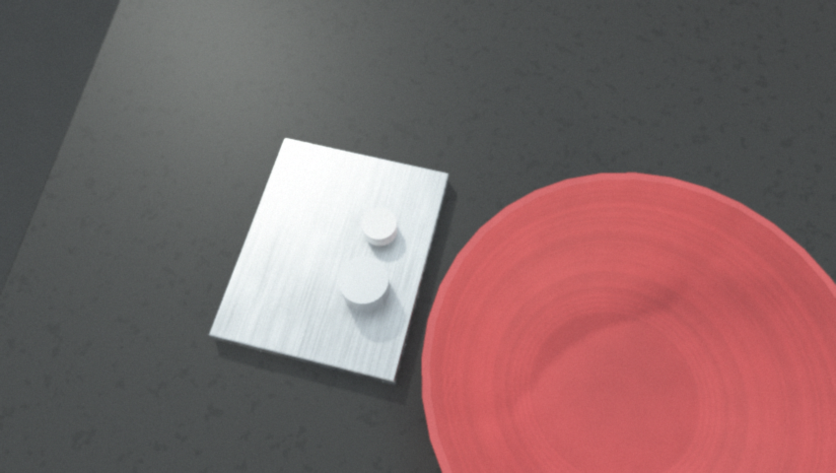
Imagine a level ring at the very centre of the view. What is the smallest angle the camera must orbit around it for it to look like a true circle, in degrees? 23°
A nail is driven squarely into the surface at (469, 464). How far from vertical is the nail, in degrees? 59°
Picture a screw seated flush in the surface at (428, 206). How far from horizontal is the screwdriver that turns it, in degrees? 90°
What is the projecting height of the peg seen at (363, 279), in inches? 0.5 in
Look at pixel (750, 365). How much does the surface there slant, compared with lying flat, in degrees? 44°
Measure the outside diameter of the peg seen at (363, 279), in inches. 0.8 in
